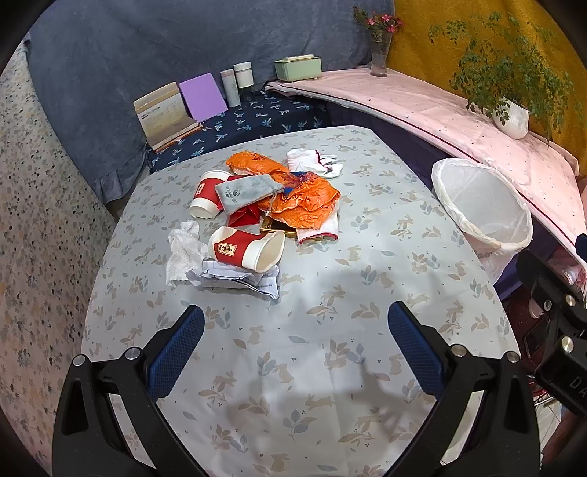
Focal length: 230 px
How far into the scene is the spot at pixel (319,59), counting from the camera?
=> 79.1 centimetres.
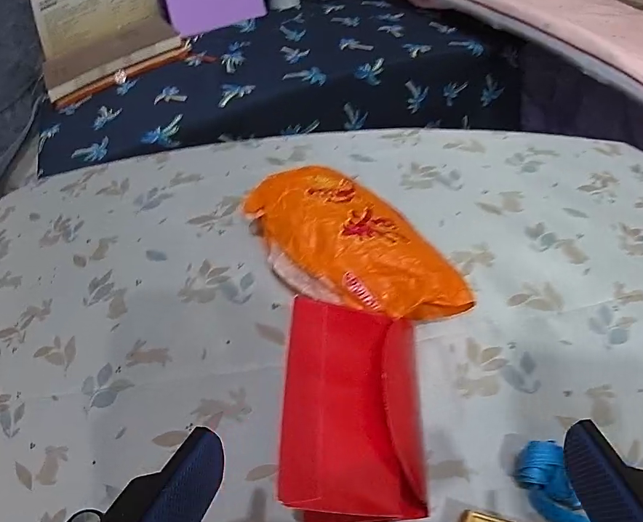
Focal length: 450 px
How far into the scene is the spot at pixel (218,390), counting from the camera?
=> 21.3 centimetres.
